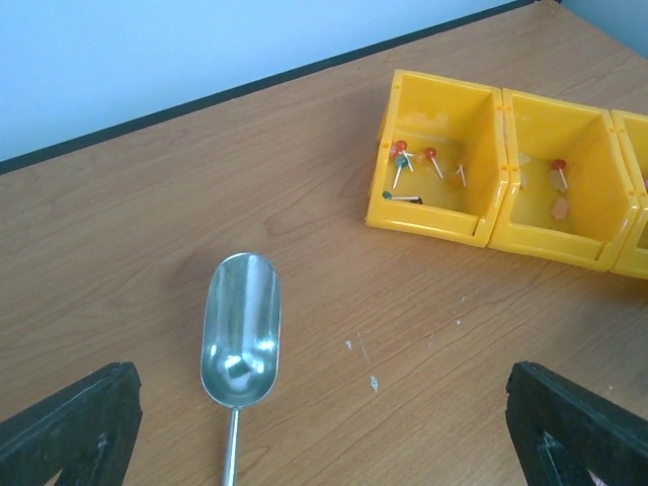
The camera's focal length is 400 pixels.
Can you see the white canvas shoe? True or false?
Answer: false
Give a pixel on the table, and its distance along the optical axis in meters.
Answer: (324, 273), 0.384 metres
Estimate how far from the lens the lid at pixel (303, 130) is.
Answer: This photo doesn't show any lid.
